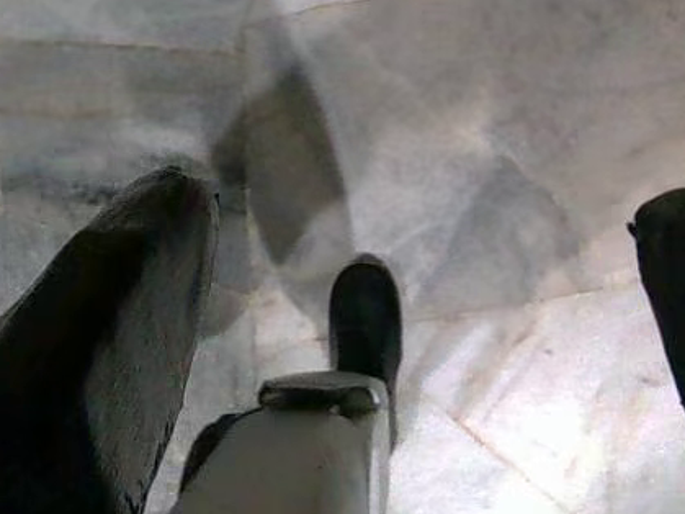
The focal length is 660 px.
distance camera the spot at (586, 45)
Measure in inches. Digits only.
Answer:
23.2
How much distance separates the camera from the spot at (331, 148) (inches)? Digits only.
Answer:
25.0
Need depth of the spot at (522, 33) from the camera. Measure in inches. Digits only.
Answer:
23.4
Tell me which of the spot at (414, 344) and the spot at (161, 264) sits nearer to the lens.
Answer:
spot at (161, 264)
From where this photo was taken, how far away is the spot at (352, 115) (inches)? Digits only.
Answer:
24.7
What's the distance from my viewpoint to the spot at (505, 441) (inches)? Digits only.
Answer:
25.6
